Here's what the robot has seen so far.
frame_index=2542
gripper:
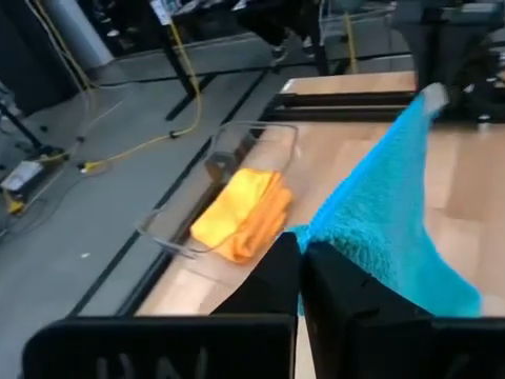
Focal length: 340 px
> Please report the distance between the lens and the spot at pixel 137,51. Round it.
About 5.1 metres.
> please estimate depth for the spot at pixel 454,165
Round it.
0.5 metres, roughly.
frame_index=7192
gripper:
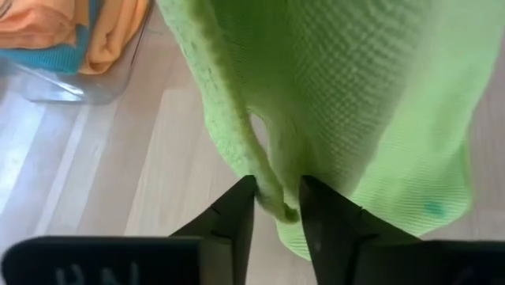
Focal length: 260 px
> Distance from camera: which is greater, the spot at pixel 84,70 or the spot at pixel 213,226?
The spot at pixel 84,70 lies farther out.
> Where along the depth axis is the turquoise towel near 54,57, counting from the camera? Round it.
The turquoise towel near 54,57 sits about 0.2 metres away.
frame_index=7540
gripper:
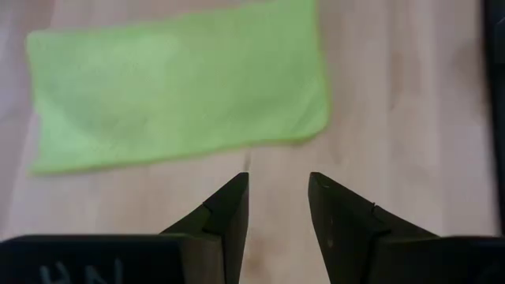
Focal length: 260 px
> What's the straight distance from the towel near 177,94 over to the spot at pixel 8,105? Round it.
Roughly 0.2 metres.
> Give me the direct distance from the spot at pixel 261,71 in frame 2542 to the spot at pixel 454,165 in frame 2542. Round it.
That's roughly 3.0 metres.
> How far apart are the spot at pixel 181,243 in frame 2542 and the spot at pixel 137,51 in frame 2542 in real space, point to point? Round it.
About 5.3 metres, straight-line.
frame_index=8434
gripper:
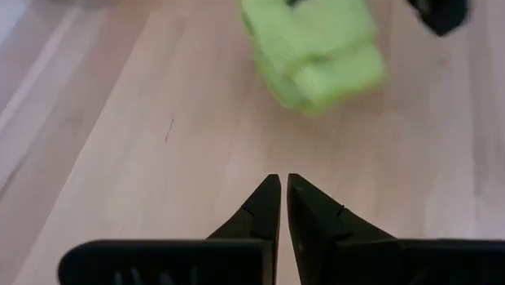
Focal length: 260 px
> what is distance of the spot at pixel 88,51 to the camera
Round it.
0.3 metres from the camera.
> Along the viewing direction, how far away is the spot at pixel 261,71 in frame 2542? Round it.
That's 3.3 metres.
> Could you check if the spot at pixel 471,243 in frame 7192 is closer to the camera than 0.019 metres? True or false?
False
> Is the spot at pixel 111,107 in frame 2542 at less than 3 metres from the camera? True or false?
False
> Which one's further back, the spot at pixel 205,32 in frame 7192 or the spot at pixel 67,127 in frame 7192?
Probably the spot at pixel 67,127 in frame 7192.
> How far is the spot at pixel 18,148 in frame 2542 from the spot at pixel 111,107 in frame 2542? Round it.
The distance is about 1.0 metres.
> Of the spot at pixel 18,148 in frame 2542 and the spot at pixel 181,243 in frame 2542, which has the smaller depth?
It's the spot at pixel 181,243 in frame 2542.
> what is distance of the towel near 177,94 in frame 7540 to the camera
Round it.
I'd say 0.3 metres.
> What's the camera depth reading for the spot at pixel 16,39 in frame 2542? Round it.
4.1 metres or so.
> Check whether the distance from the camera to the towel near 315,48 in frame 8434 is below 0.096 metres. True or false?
False
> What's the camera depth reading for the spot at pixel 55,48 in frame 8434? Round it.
That's 0.3 metres.
